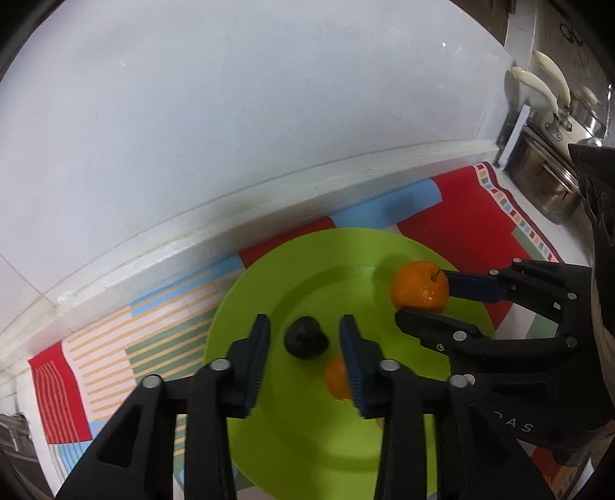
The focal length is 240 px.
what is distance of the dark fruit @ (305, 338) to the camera 5 inches
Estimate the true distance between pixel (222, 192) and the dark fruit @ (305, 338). 4 inches
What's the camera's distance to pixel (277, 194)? 7 inches
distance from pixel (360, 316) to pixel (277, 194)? 4 inches
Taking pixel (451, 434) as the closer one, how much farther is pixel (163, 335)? 4 inches
